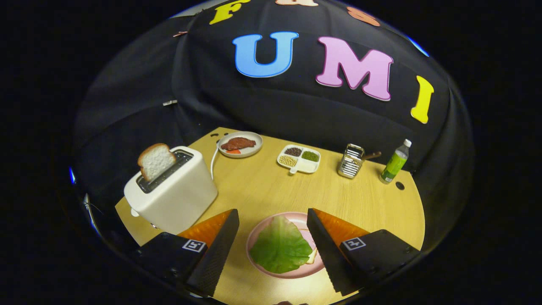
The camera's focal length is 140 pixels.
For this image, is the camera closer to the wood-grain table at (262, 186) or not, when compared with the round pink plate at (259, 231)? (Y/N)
N.

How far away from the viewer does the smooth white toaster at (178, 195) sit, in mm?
220 millimetres.

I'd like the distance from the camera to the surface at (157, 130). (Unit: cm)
64.0 centimetres.

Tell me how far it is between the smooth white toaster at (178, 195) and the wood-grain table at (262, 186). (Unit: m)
0.269 metres.

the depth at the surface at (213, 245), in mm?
71 millimetres.

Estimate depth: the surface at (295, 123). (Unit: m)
0.673 metres.

